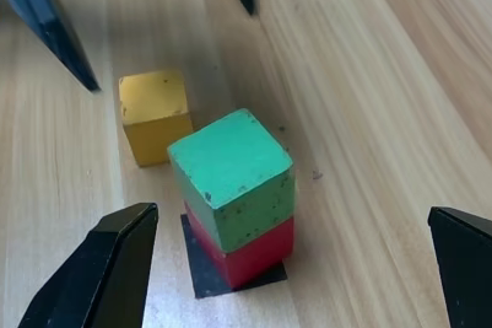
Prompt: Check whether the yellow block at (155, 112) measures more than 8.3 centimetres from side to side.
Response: no

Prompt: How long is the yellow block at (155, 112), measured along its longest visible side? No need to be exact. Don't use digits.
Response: six centimetres

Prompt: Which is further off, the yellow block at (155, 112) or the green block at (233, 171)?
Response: the yellow block

